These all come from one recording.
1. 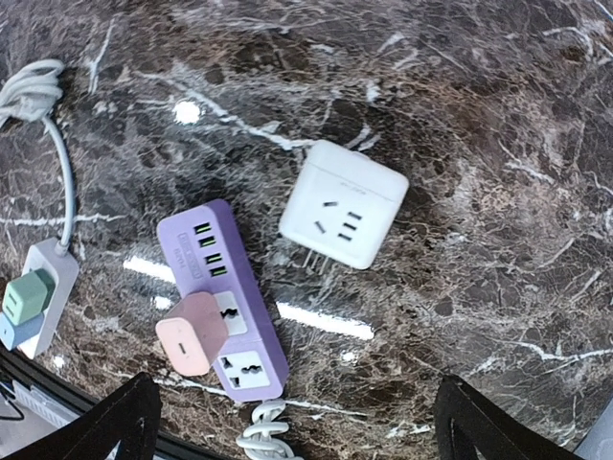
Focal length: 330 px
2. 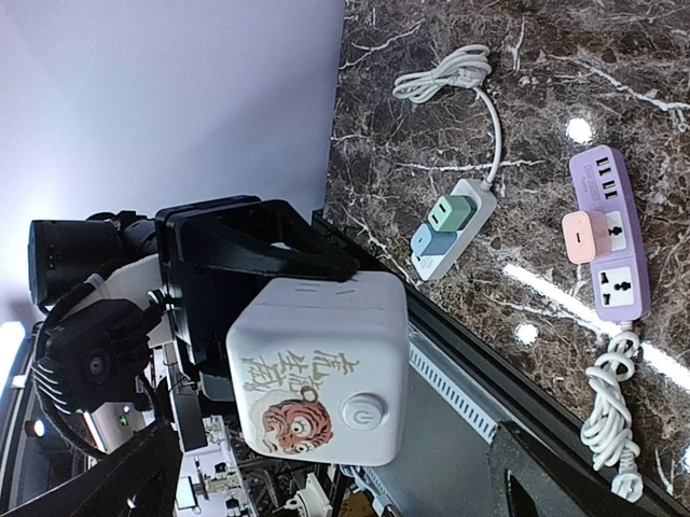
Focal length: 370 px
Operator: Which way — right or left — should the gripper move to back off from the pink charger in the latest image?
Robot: left
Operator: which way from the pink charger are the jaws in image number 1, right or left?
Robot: right
